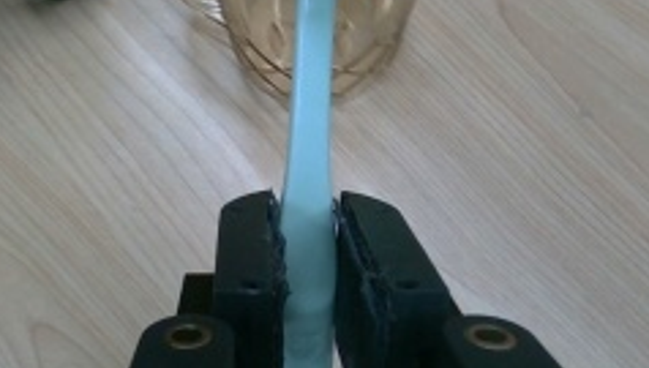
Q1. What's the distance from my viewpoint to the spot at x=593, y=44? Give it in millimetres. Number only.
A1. 255

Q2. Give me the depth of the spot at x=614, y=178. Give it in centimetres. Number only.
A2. 23.8

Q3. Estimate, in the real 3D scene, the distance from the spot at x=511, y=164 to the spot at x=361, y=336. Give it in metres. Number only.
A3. 0.171

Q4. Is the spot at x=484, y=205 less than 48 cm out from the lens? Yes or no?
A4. Yes

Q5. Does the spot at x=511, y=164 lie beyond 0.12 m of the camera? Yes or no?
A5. Yes

